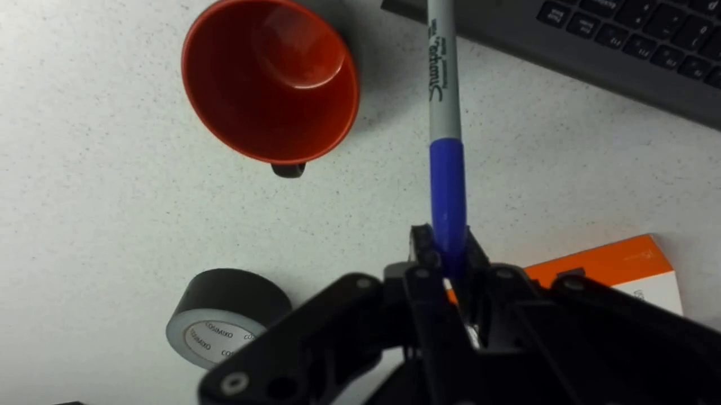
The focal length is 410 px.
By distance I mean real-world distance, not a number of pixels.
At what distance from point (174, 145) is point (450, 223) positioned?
0.26 m

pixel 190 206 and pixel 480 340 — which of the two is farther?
pixel 190 206

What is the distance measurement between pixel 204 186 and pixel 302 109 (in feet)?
0.44

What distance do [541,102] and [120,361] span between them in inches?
22.90

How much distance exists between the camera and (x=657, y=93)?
0.25 meters

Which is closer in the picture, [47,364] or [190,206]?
[190,206]

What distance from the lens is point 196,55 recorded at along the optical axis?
7.96 inches

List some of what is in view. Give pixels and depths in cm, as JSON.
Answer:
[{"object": "marker", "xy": [446, 129], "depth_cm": 14.8}]

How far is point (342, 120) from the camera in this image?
8.69 inches

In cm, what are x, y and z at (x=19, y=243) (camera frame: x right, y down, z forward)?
(-34.2, 3.9, 41.1)

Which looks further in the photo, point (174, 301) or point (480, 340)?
point (174, 301)

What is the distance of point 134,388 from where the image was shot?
1.926 ft

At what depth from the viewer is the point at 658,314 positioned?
10.6 centimetres

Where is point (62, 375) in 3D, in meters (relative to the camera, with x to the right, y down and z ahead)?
(-0.422, 0.240, 0.579)

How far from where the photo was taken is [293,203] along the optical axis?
35.3 cm

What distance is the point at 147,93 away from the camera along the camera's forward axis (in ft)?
0.99

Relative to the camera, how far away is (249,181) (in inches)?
13.49

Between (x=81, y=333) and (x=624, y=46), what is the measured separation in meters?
0.62
